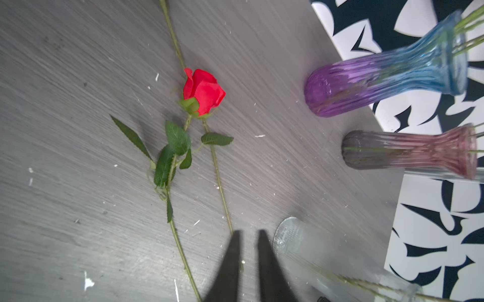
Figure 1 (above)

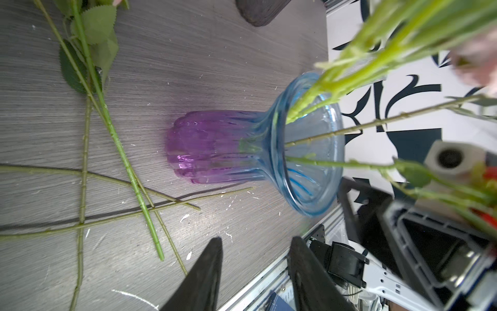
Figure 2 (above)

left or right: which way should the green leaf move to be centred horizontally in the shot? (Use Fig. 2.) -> right
